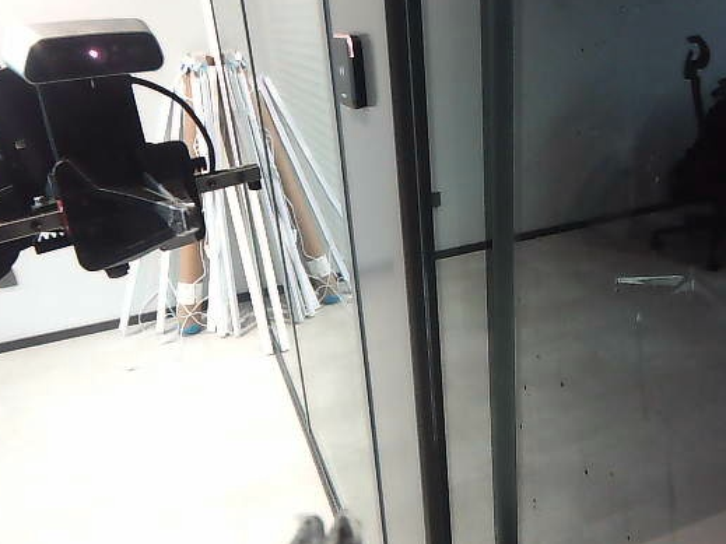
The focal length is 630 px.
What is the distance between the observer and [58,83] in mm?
345

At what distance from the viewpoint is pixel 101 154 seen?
37.6 centimetres

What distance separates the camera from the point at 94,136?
371 mm

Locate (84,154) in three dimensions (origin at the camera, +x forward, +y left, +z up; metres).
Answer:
(0.370, 0.158, 0.067)

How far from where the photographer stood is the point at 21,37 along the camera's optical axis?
0.335 m

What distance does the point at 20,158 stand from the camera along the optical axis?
409mm

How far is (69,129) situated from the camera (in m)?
0.363

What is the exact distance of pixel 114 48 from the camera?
1.127ft

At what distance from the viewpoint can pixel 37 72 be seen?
1.090 feet

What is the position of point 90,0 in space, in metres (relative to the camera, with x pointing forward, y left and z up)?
(2.812, 1.176, 1.173)

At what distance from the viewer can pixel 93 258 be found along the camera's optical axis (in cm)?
36.2
